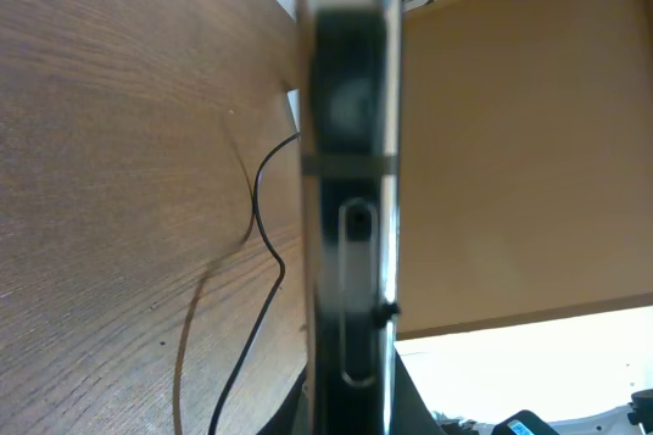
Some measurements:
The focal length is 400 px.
Input: Please report the left/right offset of the phone from the gripper. In centimeters, please.
Output: left by 0.1
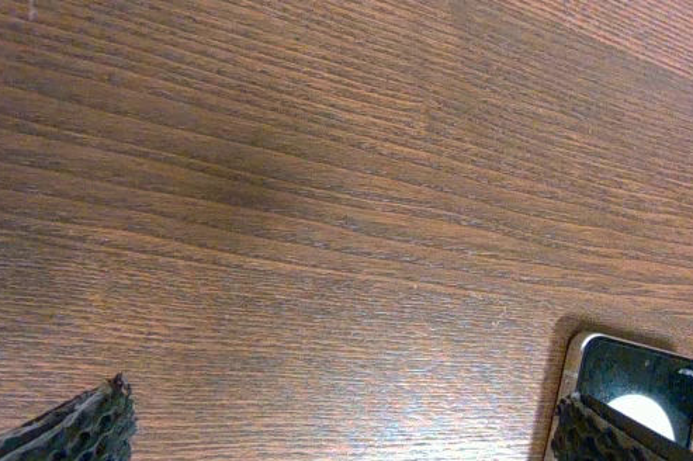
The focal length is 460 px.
Input: Please report the left/right offset of the phone from the gripper. In centimeters, please.
Output: right by 11.7
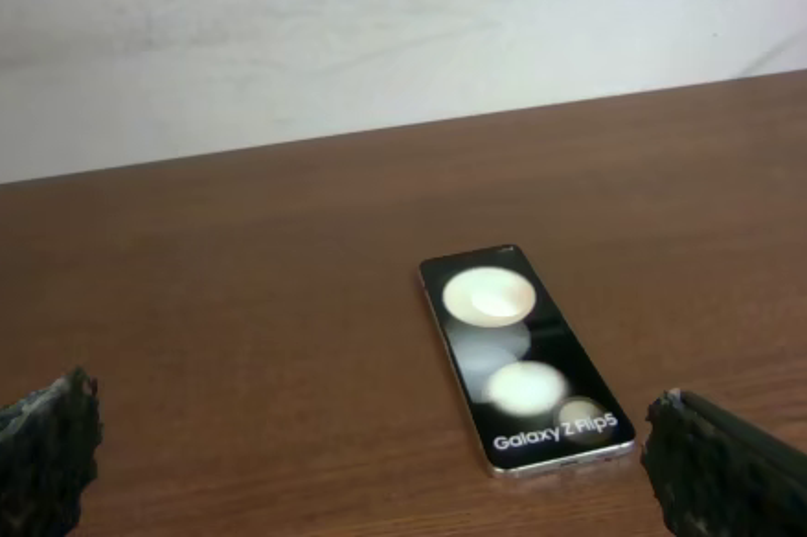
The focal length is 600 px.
Input: Please report the left/right offset of the phone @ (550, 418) from the gripper. In centimeters, please.
Output: right by 8.0
